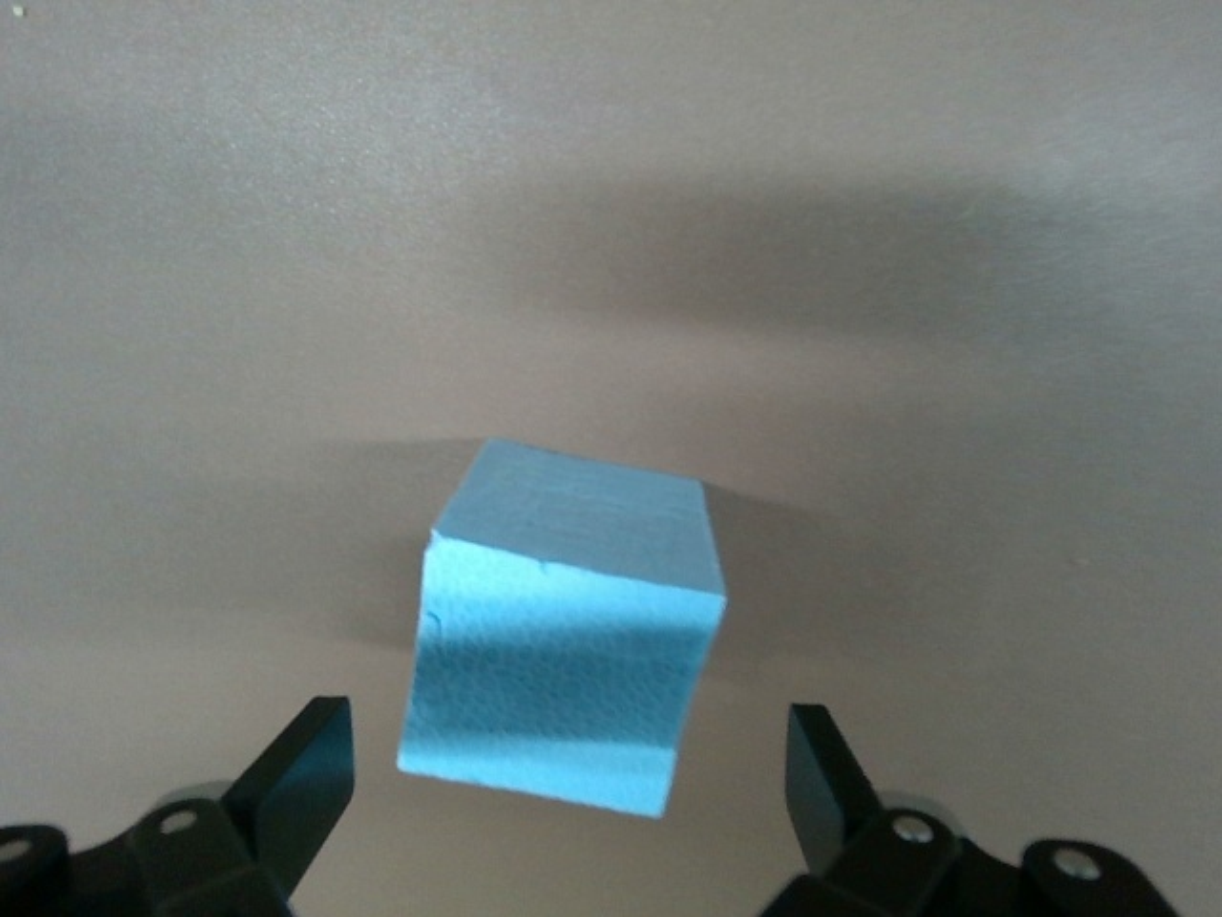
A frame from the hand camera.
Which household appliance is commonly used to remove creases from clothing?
An iron

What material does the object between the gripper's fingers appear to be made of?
It appears to be made of foam.

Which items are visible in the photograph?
A blue block, two black gripper fingers and a plain greyish-brown surface are visible.

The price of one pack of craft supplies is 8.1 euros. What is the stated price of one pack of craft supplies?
8.1 euros

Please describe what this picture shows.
A blue block rests on a plain greyish-brown surface between the two black fingers of a gripper, with soft shadows around it.

Looking at this picture, how long is the blue block located at x=566, y=631? Give it in centimetres.
7.7

